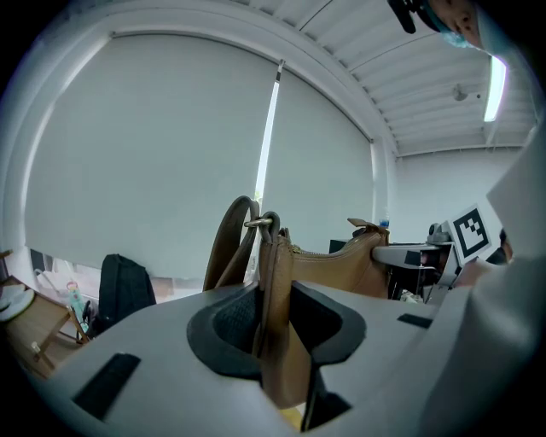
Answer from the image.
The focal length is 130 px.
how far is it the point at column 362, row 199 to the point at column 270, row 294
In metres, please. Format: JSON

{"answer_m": 1.74}

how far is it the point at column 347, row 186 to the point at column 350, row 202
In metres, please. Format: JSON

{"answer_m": 0.18}

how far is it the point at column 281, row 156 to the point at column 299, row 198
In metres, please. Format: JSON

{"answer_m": 0.32}

